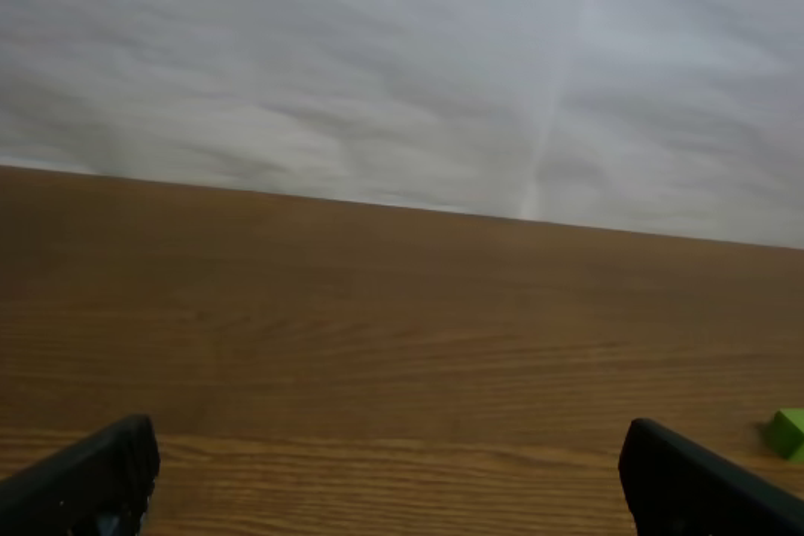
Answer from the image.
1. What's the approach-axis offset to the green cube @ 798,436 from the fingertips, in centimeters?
Roughly 19.9 centimeters.
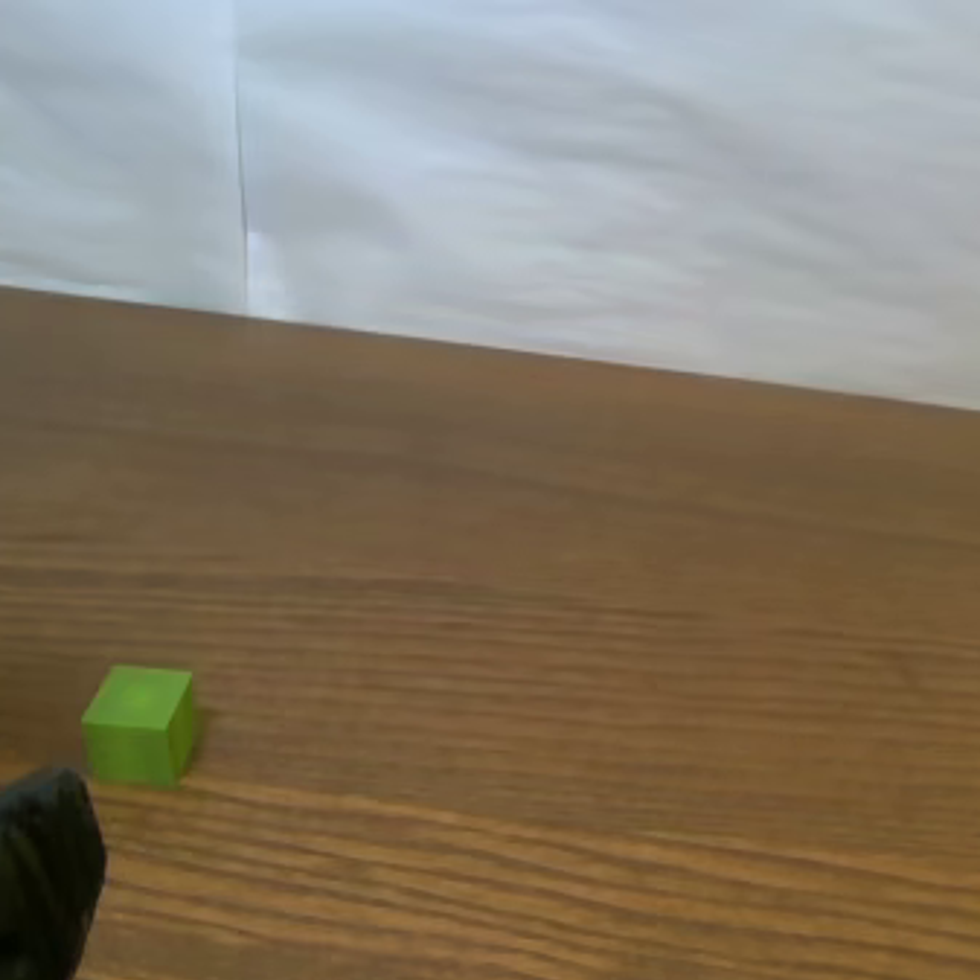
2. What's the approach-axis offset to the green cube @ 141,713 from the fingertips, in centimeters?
Roughly 16.3 centimeters.
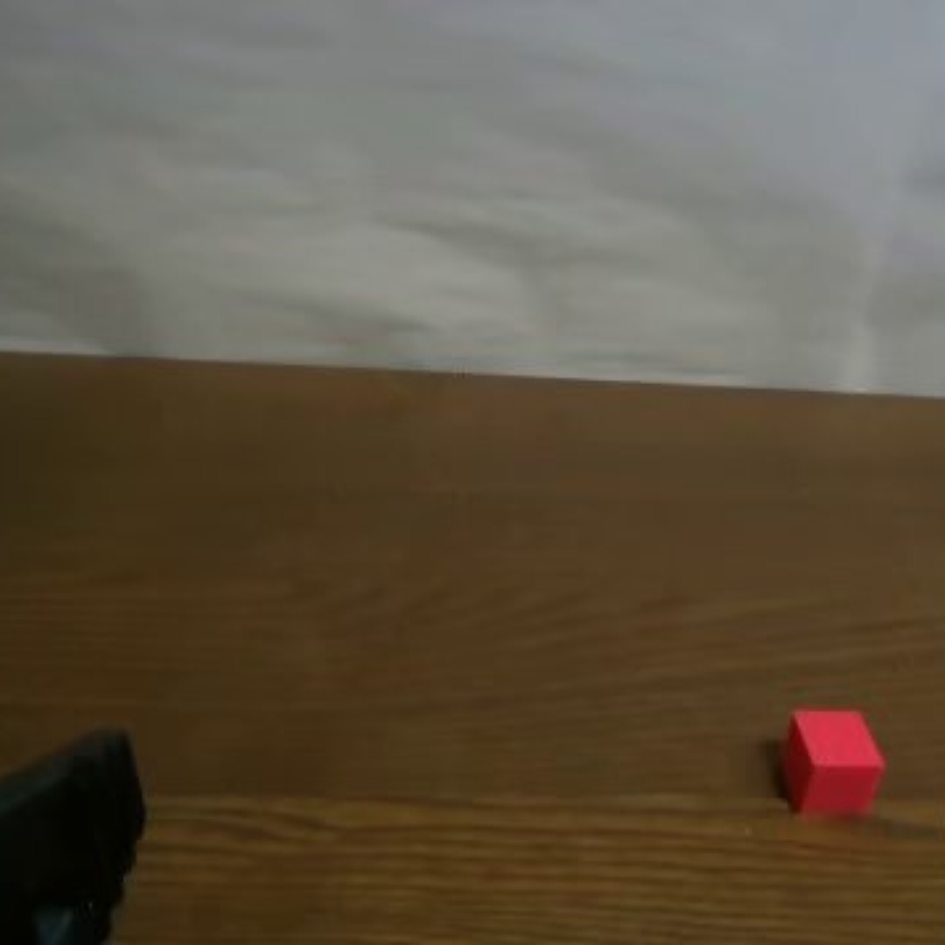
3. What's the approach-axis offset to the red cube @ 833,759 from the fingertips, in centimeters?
Roughly 16.1 centimeters.
